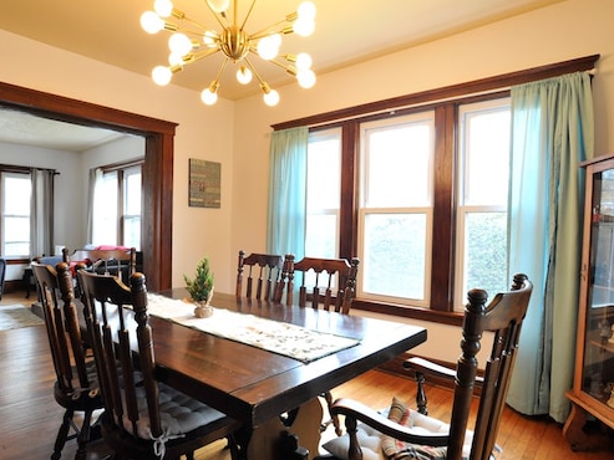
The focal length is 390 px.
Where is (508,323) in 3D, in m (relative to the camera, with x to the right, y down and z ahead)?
(0.53, 0.25, 1.03)

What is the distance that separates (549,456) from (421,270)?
4.75 feet

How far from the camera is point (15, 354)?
11.5 feet

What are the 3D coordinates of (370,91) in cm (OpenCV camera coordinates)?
(54, -118, 337)

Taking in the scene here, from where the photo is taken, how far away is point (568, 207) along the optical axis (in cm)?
237

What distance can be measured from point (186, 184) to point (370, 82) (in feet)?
6.84

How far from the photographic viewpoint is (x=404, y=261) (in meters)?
3.26

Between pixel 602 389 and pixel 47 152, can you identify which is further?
pixel 47 152

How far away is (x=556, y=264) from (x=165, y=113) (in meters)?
3.56

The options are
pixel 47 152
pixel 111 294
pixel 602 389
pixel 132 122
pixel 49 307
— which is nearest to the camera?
pixel 111 294

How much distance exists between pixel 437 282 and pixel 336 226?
1.05 meters

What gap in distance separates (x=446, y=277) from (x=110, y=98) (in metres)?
3.25

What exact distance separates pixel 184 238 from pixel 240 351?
285 cm

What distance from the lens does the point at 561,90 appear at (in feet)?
7.97

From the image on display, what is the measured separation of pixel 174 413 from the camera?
1.49 m

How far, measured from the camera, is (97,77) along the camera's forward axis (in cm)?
344

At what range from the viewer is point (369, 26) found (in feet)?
9.28

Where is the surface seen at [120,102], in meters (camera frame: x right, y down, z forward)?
(-1.70, -1.16, 3.59)

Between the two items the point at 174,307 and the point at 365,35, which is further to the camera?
the point at 365,35

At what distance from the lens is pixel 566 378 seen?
2.34m

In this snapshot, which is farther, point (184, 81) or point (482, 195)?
point (184, 81)

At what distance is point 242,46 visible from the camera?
1883 mm

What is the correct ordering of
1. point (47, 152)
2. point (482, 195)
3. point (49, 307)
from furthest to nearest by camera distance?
point (47, 152) → point (482, 195) → point (49, 307)
